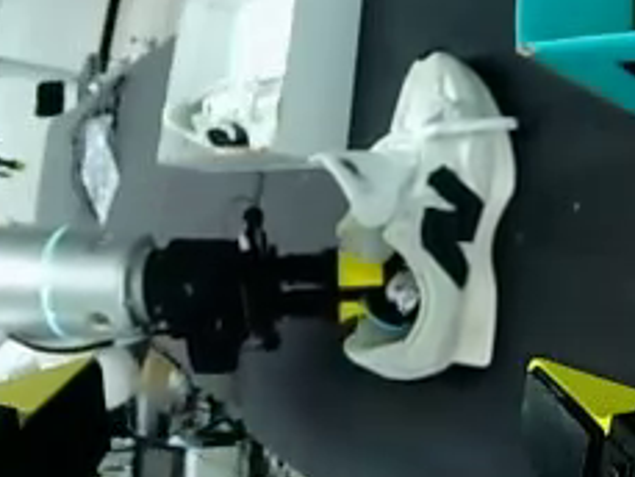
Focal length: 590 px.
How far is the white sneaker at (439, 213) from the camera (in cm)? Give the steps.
Physical span ≈ 14.0 cm
Edges: (340, 230), (507, 203)
Apparent span = √((507 - 340)² + (230 - 203)²) = 169 px
Distance = focal length × physical span / apparent span = 590 × 14.0 / 169 = 48.9 cm
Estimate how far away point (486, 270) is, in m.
0.463
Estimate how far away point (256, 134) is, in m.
0.763
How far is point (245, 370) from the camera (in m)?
0.813
